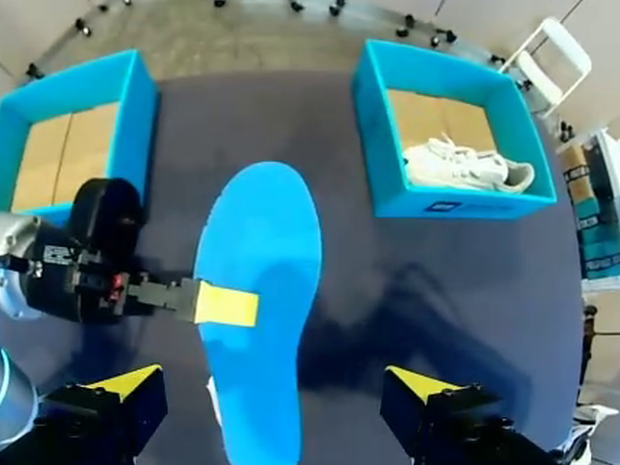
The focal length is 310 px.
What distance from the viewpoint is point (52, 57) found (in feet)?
4.483

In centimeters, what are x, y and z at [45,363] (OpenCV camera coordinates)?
(-50.6, 24.3, 37.9)

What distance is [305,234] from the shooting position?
0.220 m

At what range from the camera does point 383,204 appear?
1.608ft

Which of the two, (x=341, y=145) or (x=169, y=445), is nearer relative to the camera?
(x=169, y=445)

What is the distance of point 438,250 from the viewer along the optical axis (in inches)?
21.37

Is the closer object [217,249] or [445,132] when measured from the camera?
[217,249]

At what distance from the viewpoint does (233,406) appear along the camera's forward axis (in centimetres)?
18.4

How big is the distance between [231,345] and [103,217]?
0.127 m

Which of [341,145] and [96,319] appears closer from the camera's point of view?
[96,319]

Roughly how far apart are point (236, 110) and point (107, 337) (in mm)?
486

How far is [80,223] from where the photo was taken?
166mm

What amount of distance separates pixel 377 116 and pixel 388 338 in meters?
0.373

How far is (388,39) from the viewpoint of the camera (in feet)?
5.671

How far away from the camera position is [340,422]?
0.446m

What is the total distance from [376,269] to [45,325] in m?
0.637

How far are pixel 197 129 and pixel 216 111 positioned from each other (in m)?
0.052

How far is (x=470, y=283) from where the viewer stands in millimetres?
539

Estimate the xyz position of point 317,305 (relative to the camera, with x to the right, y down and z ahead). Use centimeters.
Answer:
(1.3, 11.8, 48.7)

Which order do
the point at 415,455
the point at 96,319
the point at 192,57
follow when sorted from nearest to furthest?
1. the point at 415,455
2. the point at 96,319
3. the point at 192,57

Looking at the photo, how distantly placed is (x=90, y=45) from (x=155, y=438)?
2.358 metres

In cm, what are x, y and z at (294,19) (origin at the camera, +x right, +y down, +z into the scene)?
(-5.8, -141.4, 165.4)

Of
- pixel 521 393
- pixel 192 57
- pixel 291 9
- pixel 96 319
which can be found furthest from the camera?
pixel 291 9
